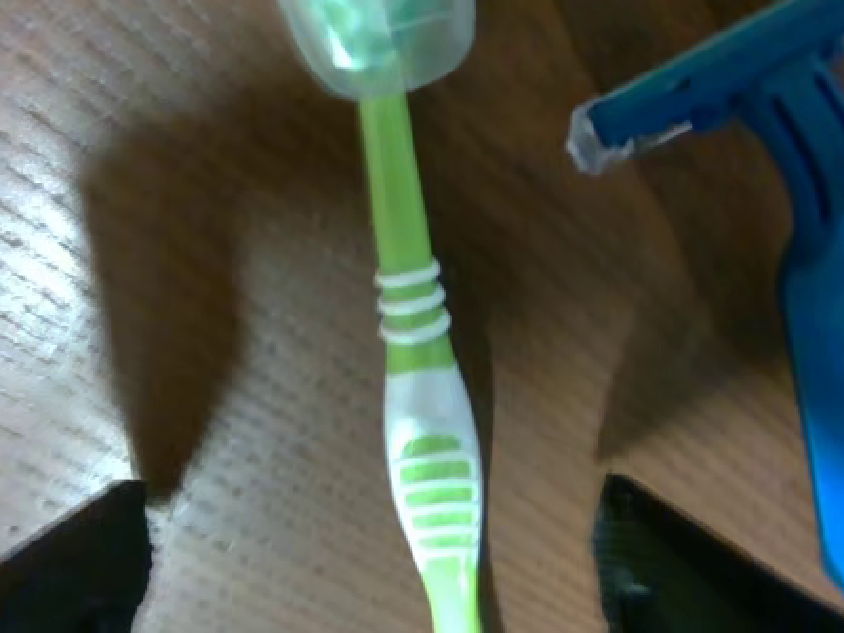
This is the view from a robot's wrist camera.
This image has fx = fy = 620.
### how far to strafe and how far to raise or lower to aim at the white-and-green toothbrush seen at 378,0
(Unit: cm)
right: 0.3 cm; up: 7.1 cm

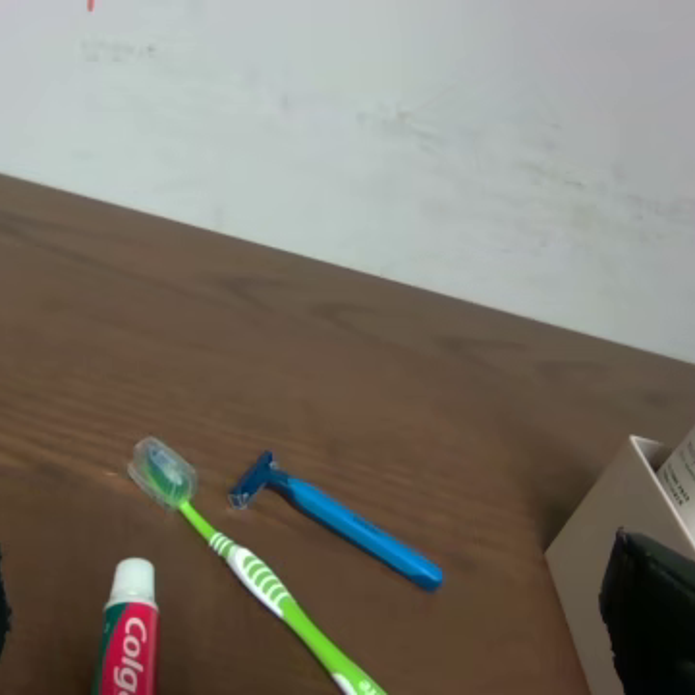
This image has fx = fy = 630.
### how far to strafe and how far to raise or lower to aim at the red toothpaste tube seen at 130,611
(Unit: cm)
left: 6.2 cm; down: 12.3 cm

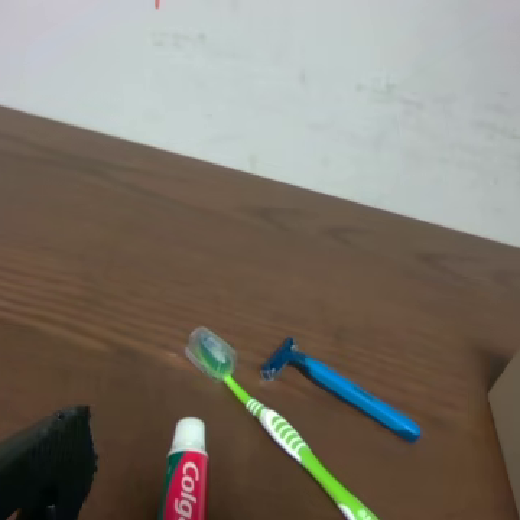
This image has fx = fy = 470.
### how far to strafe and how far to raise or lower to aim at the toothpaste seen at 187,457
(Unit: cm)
left: 6.2 cm; down: 12.3 cm

